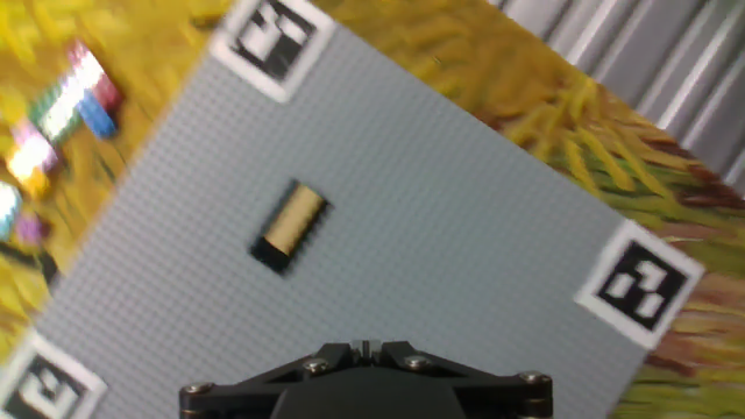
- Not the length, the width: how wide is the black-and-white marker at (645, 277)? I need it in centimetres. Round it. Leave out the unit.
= 7
